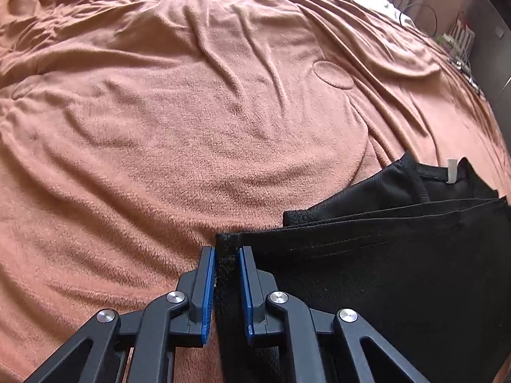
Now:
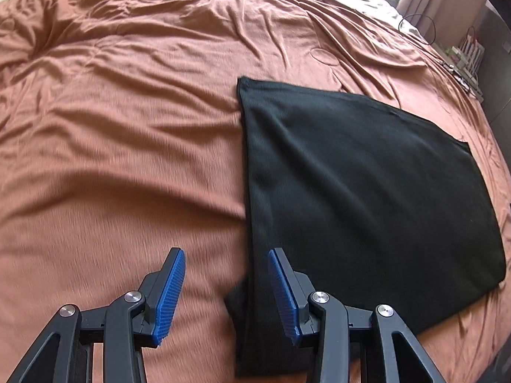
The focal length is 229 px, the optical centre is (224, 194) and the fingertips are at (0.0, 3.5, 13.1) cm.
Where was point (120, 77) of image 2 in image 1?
[21, 163]
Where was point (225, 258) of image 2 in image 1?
out of view
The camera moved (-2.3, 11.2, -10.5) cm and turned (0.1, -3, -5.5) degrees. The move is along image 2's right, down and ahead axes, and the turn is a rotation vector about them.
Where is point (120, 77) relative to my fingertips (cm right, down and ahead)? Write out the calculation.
In image 1: (21, 163)
Lens distortion: too large to triangulate
Depth ≈ 24.5 cm
Right of the camera ≈ -13.3 cm
Down from the camera ≈ -15.1 cm
From the fingertips = (right, down, depth) − fingertips = (-13.3, -15.1, 24.5) − (0.0, 3.5, 13.1) = (-13.3, -18.6, 11.4) cm
Between the fingers? no
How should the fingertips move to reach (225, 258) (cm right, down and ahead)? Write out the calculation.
In image 1: out of view, so can't triangulate
Depth ≈ 15.9 cm
Right of the camera ≈ 0.1 cm
Down from the camera ≈ 4.6 cm
From the fingertips = (right, down, depth) − fingertips = (0.1, 4.6, 15.9) − (0.0, 3.5, 13.1) = (0.1, 1.1, 2.8) cm
Between the fingers? no
